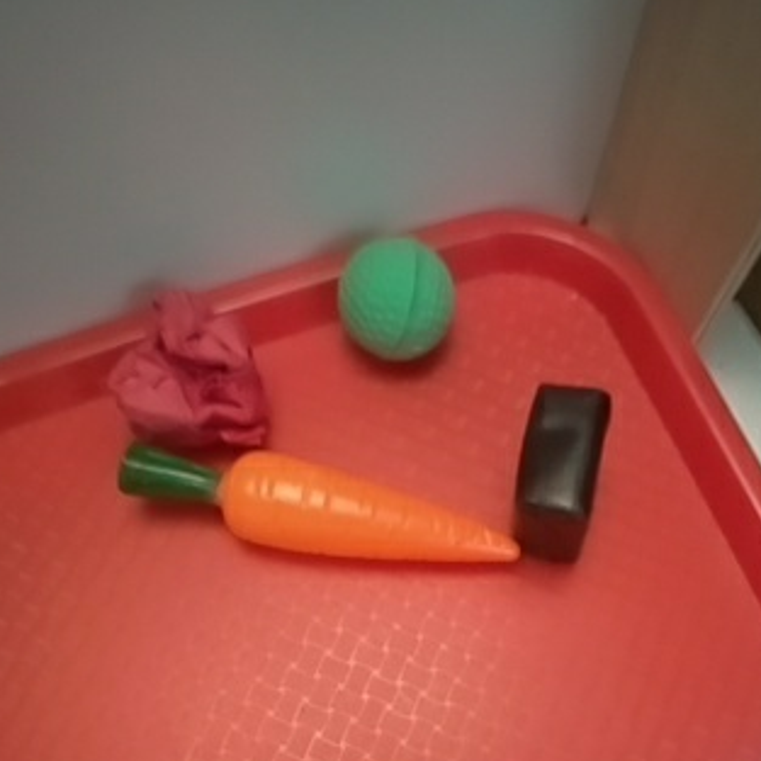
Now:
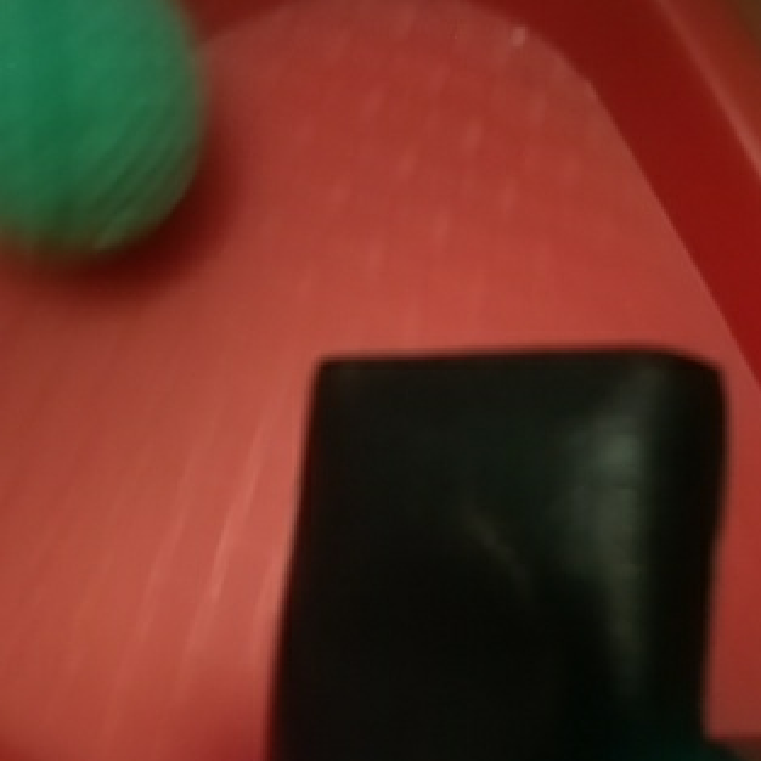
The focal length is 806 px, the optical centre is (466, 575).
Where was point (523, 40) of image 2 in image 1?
[576, 297]
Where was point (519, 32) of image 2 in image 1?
[574, 294]
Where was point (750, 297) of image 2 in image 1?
[667, 402]
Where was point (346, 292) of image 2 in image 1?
[495, 388]
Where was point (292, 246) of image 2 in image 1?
[474, 369]
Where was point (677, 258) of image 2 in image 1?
[637, 387]
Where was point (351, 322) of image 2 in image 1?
[496, 400]
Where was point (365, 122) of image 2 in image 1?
[508, 324]
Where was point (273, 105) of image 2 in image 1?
[471, 315]
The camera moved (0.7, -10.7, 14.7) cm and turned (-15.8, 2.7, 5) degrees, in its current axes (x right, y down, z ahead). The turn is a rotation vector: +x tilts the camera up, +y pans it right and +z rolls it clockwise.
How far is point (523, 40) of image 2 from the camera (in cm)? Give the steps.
Same point in image 1: (576, 297)
Lens distortion: too large to triangulate
Depth ≈ 13.2 cm
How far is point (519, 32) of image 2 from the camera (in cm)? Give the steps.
Same point in image 1: (574, 294)
Lens distortion: too large to triangulate
Depth ≈ 13.2 cm
